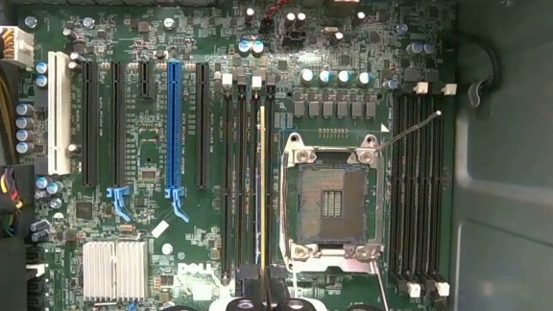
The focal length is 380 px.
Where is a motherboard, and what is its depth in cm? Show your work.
Pixel: (201, 142)
Endpoints: (37, 183), (451, 167)
Apparent size = √((451 - 37)² + (183 - 167)²) = 414 px
Real size ≈ 30.3 cm
Distance = focal length × real size / apparent size = 380 × 30.3 / 414 = 27.8 cm
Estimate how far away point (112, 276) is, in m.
0.274
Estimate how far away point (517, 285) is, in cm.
21.7
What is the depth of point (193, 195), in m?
0.279
